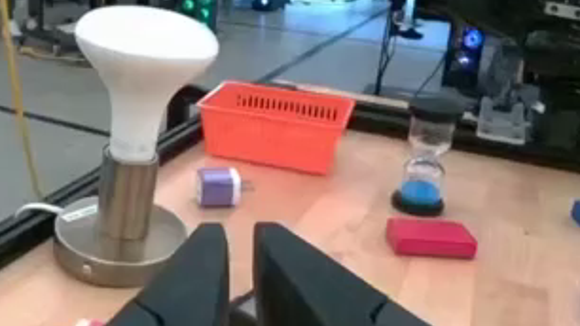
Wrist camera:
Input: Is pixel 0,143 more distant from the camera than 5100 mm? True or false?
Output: False
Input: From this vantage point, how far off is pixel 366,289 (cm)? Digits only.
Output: 8.1
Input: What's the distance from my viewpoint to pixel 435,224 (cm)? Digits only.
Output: 52.6
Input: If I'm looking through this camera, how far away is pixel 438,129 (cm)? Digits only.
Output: 55.5
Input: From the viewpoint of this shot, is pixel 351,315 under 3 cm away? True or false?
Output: False
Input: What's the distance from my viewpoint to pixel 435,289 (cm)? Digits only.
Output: 46.7
